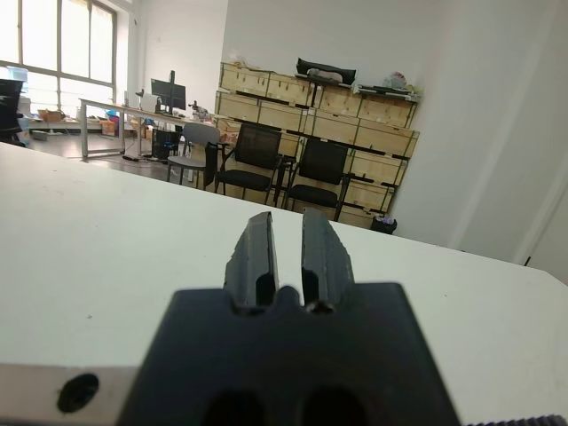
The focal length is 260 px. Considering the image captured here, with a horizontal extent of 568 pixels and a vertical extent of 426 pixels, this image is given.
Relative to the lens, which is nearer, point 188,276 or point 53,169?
point 188,276

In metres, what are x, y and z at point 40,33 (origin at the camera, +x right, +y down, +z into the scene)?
(-3.256, -2.502, 3.185)

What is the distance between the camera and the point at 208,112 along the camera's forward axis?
356.5 centimetres

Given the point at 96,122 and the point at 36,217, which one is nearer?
the point at 36,217

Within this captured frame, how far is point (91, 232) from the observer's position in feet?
1.12

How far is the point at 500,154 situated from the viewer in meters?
2.29

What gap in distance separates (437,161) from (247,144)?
5.978 feet

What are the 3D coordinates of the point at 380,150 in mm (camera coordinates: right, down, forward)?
(859, -766, 2609)

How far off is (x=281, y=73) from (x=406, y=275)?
294.6 centimetres

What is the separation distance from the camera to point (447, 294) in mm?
396

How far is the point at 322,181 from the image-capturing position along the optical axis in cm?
263.3

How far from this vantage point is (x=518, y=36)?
6.812 ft

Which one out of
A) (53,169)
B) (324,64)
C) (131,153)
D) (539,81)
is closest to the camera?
(53,169)

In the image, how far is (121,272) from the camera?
0.28 meters

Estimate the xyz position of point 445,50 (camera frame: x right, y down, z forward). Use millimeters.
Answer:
(1343, -1566, 2294)

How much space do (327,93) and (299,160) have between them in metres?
0.74

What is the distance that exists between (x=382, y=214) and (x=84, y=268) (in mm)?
2718

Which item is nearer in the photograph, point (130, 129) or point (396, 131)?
point (396, 131)

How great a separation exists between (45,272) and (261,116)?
115.63 inches

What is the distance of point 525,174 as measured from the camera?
89.33 inches

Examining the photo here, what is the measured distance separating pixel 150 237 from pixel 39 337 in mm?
193

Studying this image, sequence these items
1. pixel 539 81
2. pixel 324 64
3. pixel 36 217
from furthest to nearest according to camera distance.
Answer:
pixel 324 64, pixel 539 81, pixel 36 217

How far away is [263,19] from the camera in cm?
271.8
